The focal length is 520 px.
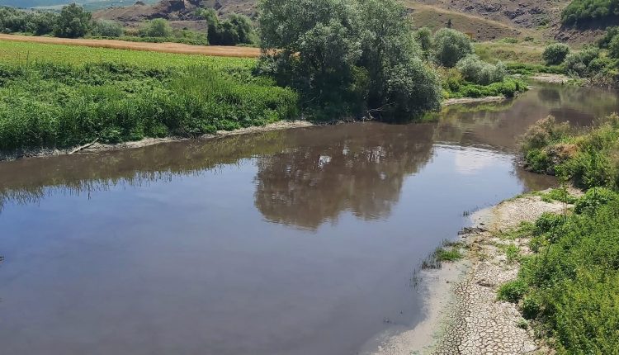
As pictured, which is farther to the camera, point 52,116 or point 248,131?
point 248,131

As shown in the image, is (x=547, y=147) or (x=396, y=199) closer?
(x=396, y=199)

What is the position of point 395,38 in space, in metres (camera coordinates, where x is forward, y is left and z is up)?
(44.03, -7.37, 11.88)

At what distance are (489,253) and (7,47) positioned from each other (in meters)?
46.6

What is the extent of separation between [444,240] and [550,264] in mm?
5622

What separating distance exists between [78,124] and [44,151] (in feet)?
8.76

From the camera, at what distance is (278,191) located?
2550cm

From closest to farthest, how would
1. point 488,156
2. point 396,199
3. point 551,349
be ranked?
point 551,349
point 396,199
point 488,156

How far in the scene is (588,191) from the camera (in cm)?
2106

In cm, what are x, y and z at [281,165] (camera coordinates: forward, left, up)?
(3052, 169, 71)

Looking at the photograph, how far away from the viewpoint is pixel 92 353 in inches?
495

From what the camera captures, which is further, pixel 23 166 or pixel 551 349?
pixel 23 166

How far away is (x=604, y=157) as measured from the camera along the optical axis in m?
23.8

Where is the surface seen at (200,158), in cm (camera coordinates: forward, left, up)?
(3139, 666, 113)

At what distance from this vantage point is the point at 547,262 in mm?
14711

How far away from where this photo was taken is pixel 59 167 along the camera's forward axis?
2780cm

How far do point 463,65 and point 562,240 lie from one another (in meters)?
52.1

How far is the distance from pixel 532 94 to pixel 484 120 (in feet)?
81.6

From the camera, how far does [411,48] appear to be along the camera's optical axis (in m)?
45.1

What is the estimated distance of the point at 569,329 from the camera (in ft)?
37.4

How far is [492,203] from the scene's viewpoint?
24641 millimetres

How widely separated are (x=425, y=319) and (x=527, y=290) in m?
3.12

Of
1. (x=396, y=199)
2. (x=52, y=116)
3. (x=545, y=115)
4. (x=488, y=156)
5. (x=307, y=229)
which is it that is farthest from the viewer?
(x=545, y=115)
